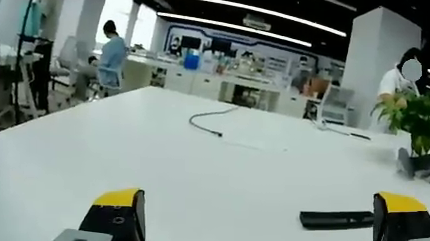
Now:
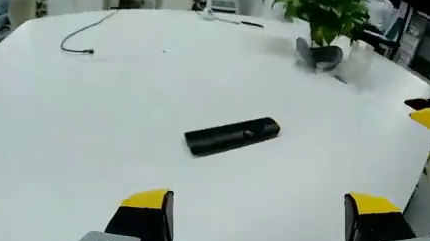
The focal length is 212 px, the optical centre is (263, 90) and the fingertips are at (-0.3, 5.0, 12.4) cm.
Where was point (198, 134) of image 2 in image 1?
[311, 214]
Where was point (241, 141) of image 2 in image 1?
[346, 225]
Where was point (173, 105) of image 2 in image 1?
[291, 191]
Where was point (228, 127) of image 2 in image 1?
[336, 213]
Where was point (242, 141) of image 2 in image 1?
[346, 225]
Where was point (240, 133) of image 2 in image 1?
[345, 219]
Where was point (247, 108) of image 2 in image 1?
[352, 201]
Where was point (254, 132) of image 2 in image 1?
[357, 220]
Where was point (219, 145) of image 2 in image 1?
[327, 225]
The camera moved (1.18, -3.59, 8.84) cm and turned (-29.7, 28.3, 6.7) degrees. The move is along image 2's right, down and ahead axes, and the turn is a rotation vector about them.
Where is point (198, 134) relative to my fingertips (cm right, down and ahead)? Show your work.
Same point in image 1: (311, 214)
Lens distortion: too large to triangulate
Depth by eye: about 28.0 cm
Right of the camera: about -9.0 cm
Down from the camera: about 6.1 cm
Offset = (right, down, depth) - fingertips = (-9.0, 6.1, 28.0) - (-0.3, 5.0, 12.4) = (-8.7, 1.1, 15.6) cm
Between the fingers? no
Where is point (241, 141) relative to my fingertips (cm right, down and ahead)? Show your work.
Same point in image 1: (346, 225)
Lens distortion: too large to triangulate
Depth by eye: about 29.7 cm
Right of the camera: about -3.1 cm
Down from the camera: about 7.4 cm
Offset = (right, down, depth) - fingertips = (-3.1, 7.4, 29.7) - (-0.3, 5.0, 12.4) = (-2.8, 2.4, 17.3) cm
Between the fingers? no
